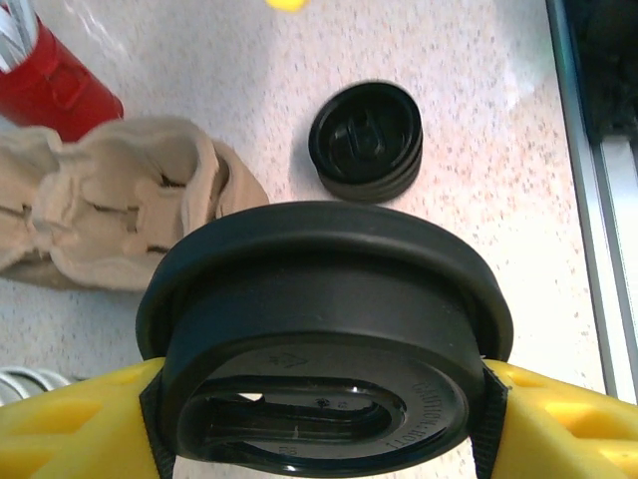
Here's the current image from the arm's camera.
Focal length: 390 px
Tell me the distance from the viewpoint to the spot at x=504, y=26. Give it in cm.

about 37.9 cm

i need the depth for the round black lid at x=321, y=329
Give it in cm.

about 6.5 cm

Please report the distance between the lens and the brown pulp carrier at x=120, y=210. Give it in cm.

about 26.6 cm

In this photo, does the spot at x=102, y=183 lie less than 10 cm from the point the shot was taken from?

no

